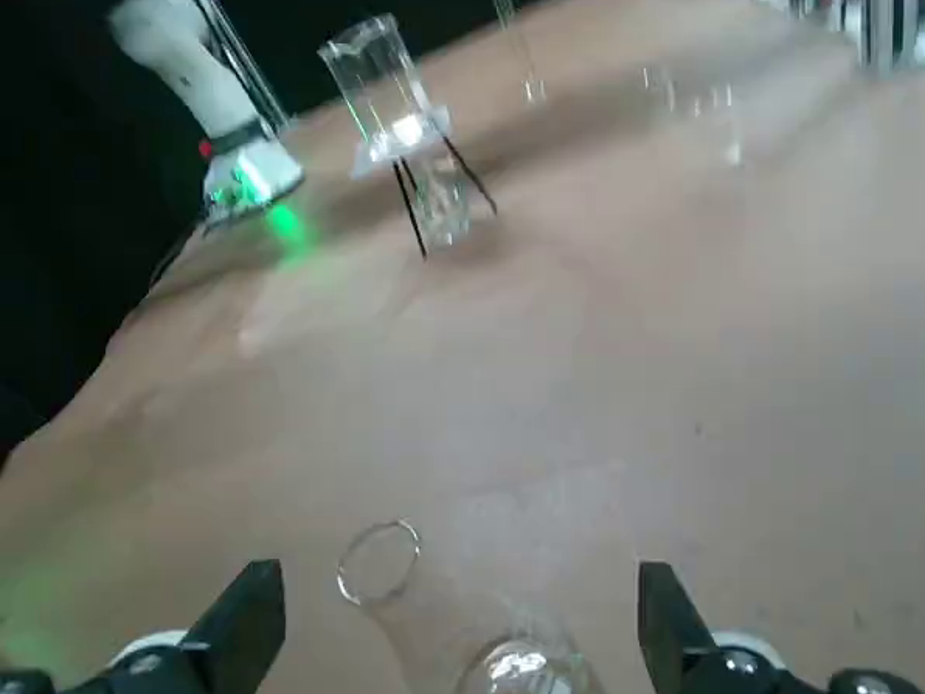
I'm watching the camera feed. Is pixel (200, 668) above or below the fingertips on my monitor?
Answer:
below
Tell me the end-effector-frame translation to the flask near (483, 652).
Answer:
left 0.1cm, then down 13.7cm, then forward 17.3cm
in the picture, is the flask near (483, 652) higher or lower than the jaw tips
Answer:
lower
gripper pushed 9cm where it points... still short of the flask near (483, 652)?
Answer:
yep
